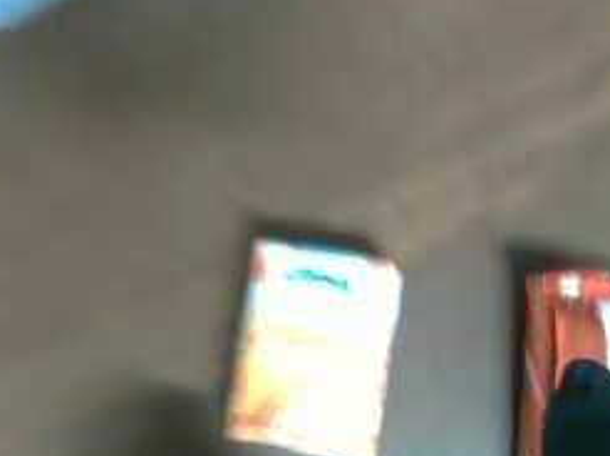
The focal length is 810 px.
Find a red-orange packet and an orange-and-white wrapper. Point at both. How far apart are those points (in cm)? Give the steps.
Red-orange packet: pixel (586, 303), depth ~ 29.0 cm
Orange-and-white wrapper: pixel (311, 380), depth ~ 28.7 cm
Offset across the image ~ 10.4 cm
Depth offset = 29.0 - 28.7 = 0.3 cm
Distance = sqrt(offset across the image**2 + depth offset**2) = sqrt(10.4**2 + 0.3**2) = 10.4 cm
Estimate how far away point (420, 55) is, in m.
0.347
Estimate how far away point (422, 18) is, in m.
0.351
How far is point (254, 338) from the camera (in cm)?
29.3
